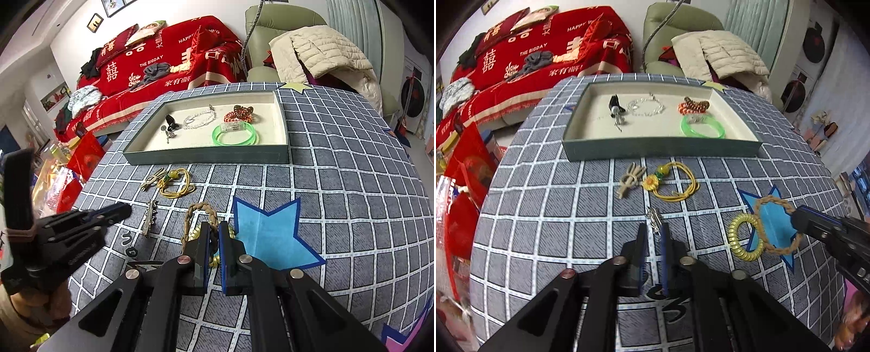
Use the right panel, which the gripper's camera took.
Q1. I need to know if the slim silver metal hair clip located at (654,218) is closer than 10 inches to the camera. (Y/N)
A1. Y

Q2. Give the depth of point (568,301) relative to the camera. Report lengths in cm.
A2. About 5.2 centimeters from the camera.

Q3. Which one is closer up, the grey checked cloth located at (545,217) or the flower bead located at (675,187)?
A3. The closer one is the grey checked cloth.

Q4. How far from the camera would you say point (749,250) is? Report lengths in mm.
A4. I'd estimate 154 millimeters.

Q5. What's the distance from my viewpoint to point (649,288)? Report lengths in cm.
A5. Point (649,288) sits about 12.7 centimeters away.

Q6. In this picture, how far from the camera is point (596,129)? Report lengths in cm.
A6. The camera is 24.1 centimeters from point (596,129).

